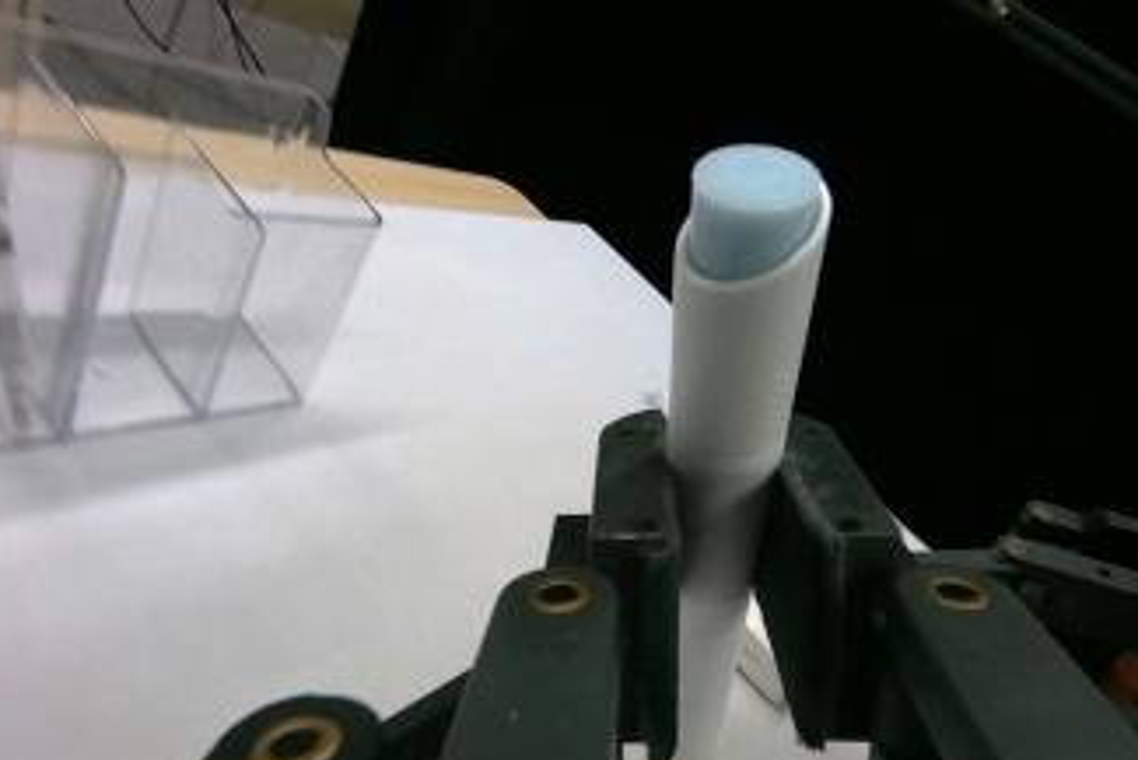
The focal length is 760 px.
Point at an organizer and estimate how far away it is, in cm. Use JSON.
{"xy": [190, 218], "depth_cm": 20.6}
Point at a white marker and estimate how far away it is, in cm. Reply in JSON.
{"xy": [754, 236], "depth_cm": 6.9}
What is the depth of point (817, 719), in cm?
8.0
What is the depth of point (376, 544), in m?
0.27
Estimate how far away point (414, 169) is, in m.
0.58
